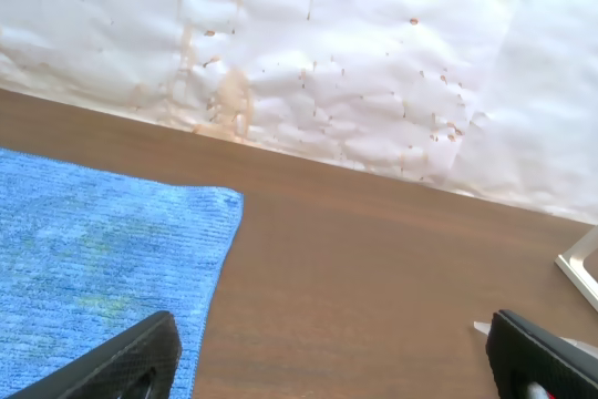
> Are my finger tips less than 72 cm off from the blue cloth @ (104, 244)? (yes/no)
Yes.
